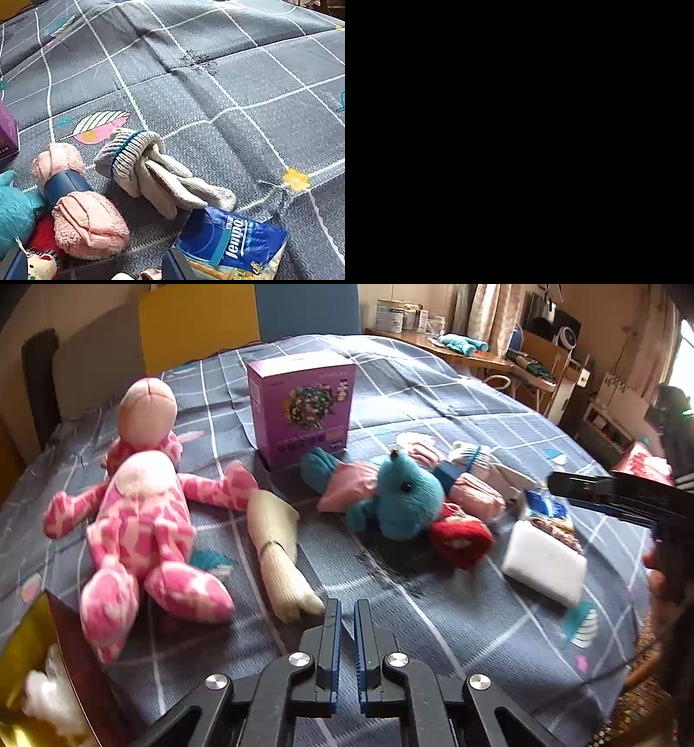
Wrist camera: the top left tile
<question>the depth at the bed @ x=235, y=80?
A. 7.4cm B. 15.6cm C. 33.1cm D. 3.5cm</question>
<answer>C</answer>
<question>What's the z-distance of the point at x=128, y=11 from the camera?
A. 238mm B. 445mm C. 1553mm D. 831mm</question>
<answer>B</answer>
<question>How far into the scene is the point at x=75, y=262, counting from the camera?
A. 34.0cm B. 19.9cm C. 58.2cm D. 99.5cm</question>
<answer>B</answer>
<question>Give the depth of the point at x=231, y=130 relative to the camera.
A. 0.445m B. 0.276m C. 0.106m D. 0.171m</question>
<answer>B</answer>
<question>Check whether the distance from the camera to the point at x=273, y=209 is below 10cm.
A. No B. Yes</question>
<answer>A</answer>
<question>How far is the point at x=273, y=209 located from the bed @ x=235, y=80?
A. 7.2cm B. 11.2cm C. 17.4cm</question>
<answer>C</answer>
